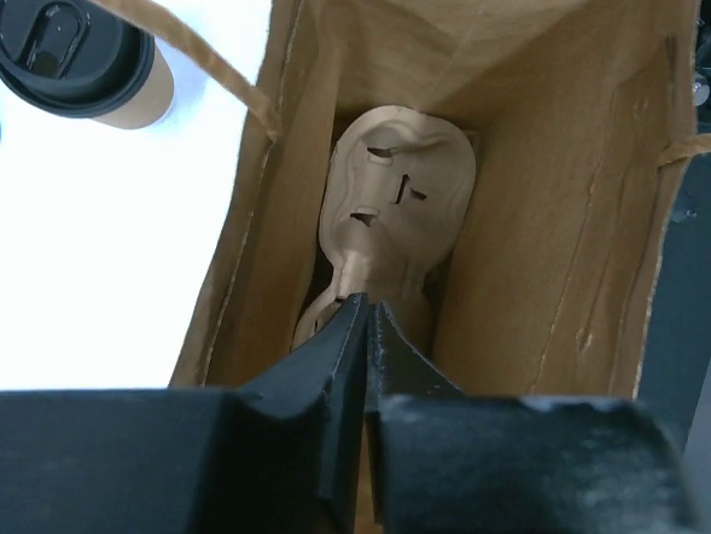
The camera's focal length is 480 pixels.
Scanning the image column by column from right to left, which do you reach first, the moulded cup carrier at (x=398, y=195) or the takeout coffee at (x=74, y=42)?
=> The moulded cup carrier.
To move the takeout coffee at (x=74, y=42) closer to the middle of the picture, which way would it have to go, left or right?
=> Right.
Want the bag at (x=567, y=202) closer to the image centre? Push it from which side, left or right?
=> Right.
